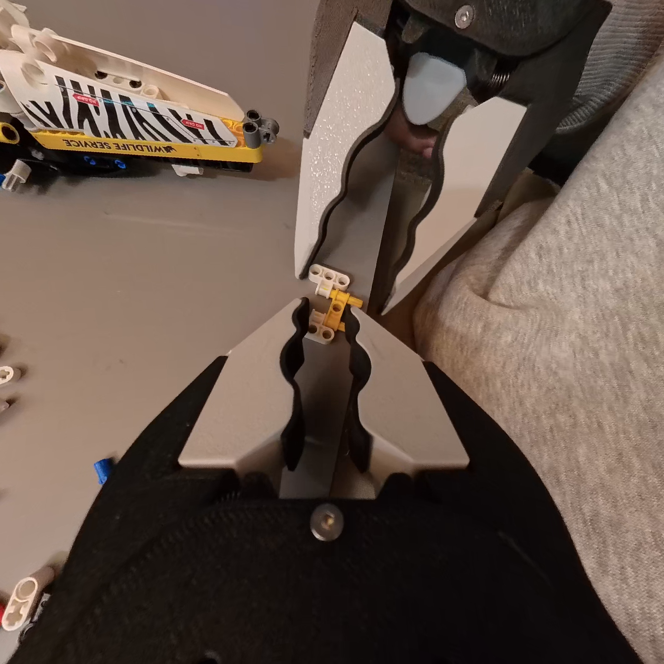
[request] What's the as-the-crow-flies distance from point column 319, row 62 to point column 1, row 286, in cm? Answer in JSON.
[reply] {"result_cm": 18}
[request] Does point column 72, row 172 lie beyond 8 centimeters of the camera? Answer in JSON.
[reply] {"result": true}
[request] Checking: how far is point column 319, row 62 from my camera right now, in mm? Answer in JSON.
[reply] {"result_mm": 109}
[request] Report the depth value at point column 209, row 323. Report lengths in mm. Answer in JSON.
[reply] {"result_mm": 145}
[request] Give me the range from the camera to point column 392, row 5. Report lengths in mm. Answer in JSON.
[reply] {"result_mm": 103}
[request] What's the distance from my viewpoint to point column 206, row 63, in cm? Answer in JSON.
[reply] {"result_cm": 19}
